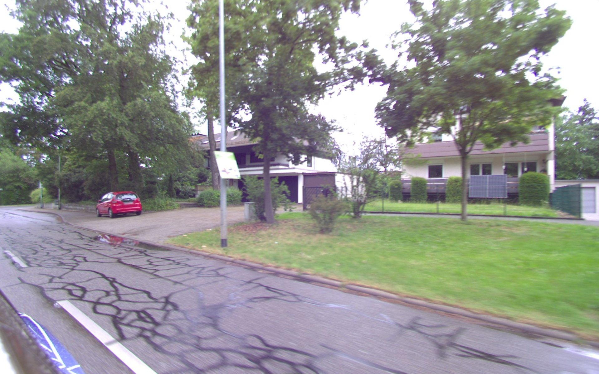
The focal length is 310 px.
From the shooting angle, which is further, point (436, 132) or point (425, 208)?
point (425, 208)

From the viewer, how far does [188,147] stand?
22.7m

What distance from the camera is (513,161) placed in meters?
23.7

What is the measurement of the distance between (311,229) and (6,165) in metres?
60.5

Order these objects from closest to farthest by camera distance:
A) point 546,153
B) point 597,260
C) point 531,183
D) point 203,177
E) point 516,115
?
point 597,260 < point 516,115 < point 531,183 < point 546,153 < point 203,177

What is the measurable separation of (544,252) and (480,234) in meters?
2.03

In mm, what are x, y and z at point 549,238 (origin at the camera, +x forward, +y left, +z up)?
(8057, -6604, -1319)

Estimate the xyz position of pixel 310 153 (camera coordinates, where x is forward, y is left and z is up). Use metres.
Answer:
(11.20, -0.57, 1.13)

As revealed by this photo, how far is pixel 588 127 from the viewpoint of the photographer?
4028 cm

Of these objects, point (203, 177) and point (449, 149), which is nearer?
point (449, 149)

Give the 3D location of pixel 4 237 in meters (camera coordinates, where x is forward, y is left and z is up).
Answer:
(10.89, 10.14, -1.76)

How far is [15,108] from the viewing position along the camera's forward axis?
2311 cm

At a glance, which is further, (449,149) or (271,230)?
(449,149)

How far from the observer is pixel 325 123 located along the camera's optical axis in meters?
11.2

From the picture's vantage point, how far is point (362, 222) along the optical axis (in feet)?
38.2

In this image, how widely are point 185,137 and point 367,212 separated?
1438cm

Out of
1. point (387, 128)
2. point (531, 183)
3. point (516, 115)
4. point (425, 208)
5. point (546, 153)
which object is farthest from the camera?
point (546, 153)

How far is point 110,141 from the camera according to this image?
16247 mm

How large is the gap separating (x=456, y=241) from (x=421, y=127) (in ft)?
18.4

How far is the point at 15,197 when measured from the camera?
159 ft

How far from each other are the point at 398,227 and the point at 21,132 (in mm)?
26157

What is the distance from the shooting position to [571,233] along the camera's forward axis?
335 inches

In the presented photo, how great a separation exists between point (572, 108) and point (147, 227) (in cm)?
1613
